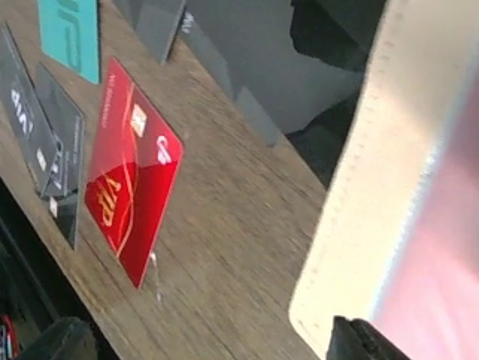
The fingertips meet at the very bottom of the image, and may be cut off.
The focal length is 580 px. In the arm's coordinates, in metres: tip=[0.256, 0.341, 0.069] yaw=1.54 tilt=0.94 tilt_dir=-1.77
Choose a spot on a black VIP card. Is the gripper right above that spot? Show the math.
Black VIP card: pixel (64, 118)
Going straight down, the gripper lands at: (399, 264)
Offset right in the picture ≈ -0.189 m
Offset up in the picture ≈ -0.009 m, ignoring height (the point only appears above the landing spot because of the viewpoint)
Picture right, in the arm's axes = (cos(yaw), sin(yaw)) = (cos(1.54), sin(1.54)) = (0.031, 1.000)
Picture up, in the arm's axes = (-sin(yaw), cos(yaw)) = (-1.000, 0.031)
Move = offset right · picture right + offset up · picture up = -0.189 · (0.031, 1.000) + (-0.009) · (-1.000, 0.031) = (0.003, -0.189) m
Target = tip + move = (0.256, 0.341) + (0.003, -0.189) = (0.259, 0.152) m
Length of the move = √(0.003² + (-0.189)²) = 0.189 m
Lined up (within 0.02 m)? 0.189 ≥ 0.02, so no
